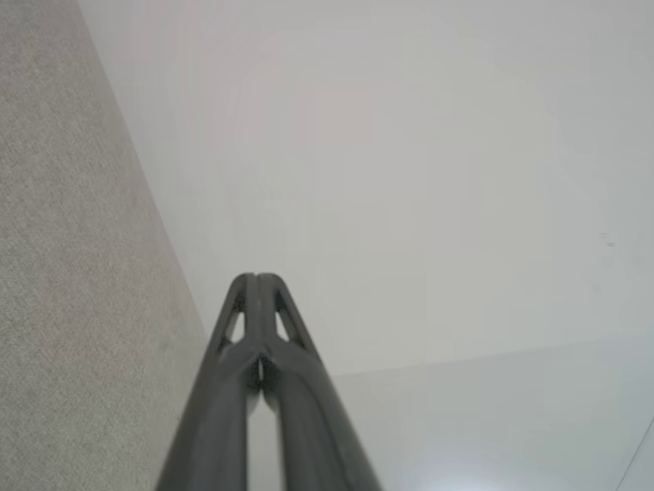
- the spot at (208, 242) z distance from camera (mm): 665
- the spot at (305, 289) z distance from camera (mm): 743
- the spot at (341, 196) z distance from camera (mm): 641
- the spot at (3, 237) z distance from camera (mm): 185
